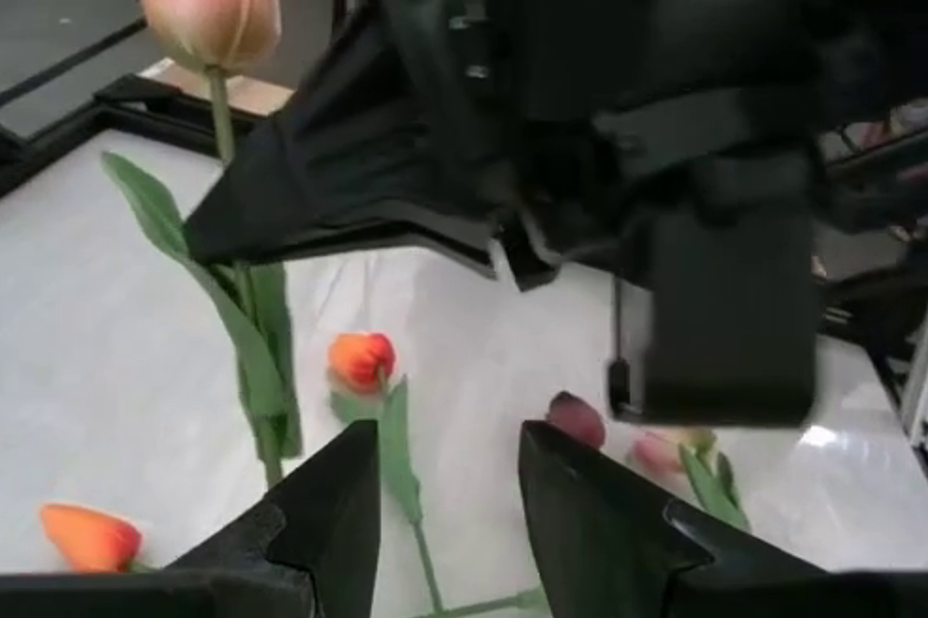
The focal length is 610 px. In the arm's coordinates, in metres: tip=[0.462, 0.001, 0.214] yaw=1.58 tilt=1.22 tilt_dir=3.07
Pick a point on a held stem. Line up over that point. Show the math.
Held stem: pixel (248, 340)
Going straight down, the gripper lands: below the image
Gap right in the image ≈ -0.044 m
Gap up in the image ≈ 0.047 m
Image right, in the arm's axes = (cos(yaw), sin(yaw)) = (cos(1.58), sin(1.58)) = (-0.009, 1.000)
Image up, in the arm's axes = (-sin(yaw), cos(yaw)) = (-1.000, -0.009)
Move = gap right × image right + gap up × image up = -0.044 × (-0.009, 1.000) + 0.047 × (-1.000, -0.009) = (-0.047, -0.044) m
New position = tip + move = (0.462, 0.001) + (-0.047, -0.044) = (0.415, -0.043) m
Length of the move = √((-0.047)² + (-0.044)²) = 0.064 m
Lined up to begin with (within 0.02 m)? 0.064 ≥ 0.02, so no
